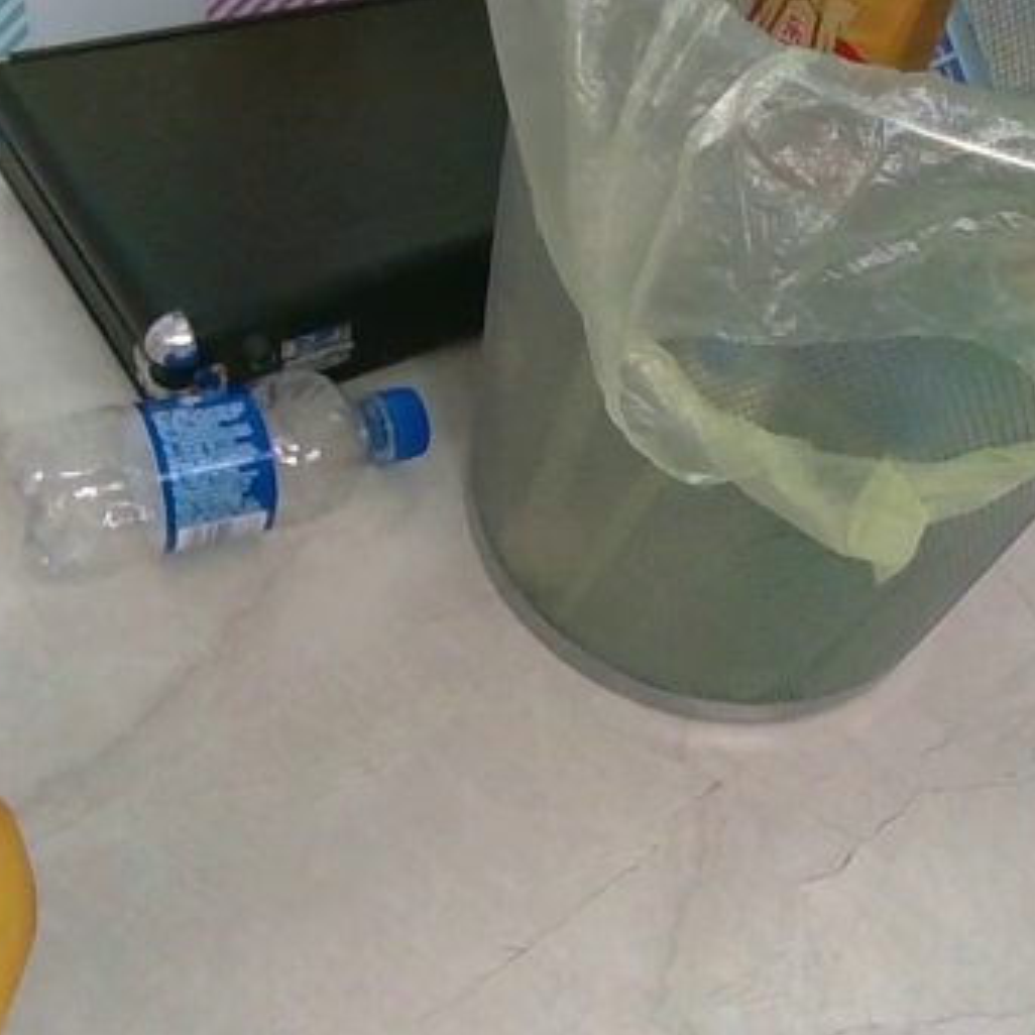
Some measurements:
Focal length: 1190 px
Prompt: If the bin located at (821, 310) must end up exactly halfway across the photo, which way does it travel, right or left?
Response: Left.

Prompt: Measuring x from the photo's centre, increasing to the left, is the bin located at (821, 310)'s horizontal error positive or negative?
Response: Negative.

